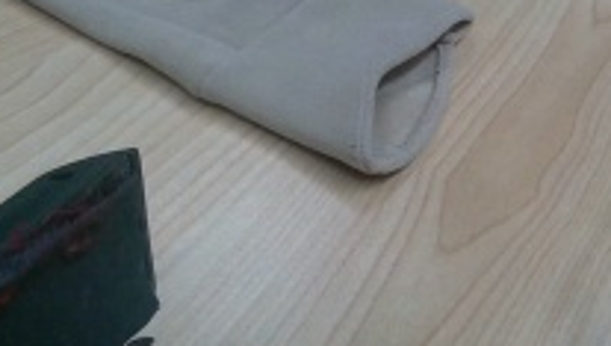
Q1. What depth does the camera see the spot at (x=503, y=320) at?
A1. roughly 0.139m

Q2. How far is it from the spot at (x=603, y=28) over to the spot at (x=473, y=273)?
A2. roughly 0.129m

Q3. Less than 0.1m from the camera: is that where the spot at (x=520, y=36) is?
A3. no

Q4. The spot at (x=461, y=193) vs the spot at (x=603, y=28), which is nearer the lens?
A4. the spot at (x=461, y=193)

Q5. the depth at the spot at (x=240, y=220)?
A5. roughly 0.158m

